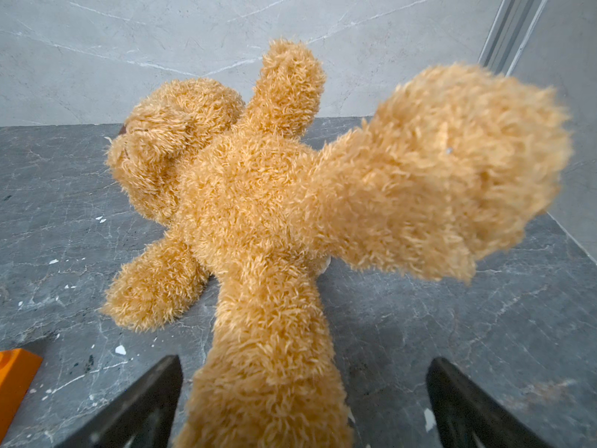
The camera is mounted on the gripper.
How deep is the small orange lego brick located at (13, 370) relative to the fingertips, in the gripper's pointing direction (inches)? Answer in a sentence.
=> The forward distance from the fingertips along the gripper's axis to the small orange lego brick located at (13, 370) is 1.4 inches.
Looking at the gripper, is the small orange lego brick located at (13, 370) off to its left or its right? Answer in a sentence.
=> Aligning the TCP with the small orange lego brick located at (13, 370) requires a shift to the left.
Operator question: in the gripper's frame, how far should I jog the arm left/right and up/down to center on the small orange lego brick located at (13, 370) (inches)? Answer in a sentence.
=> The sideways and vertical offset from the gripper's axis to the small orange lego brick located at (13, 370) is 7.2 inches to the left and 2.2 inches down.
